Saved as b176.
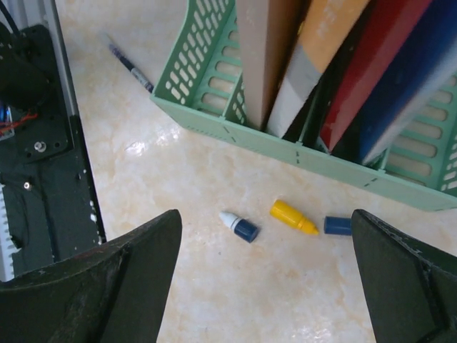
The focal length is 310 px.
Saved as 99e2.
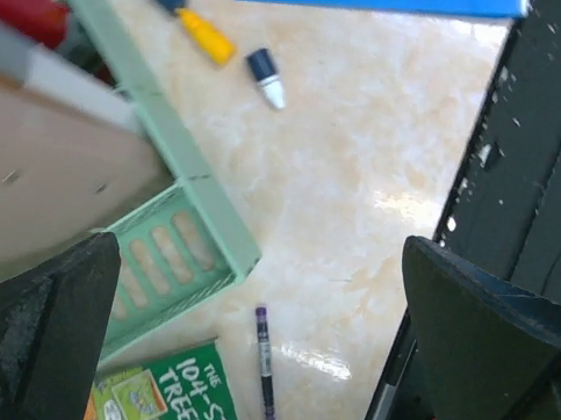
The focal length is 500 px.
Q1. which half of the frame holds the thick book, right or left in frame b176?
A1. right

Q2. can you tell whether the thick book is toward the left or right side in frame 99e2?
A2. left

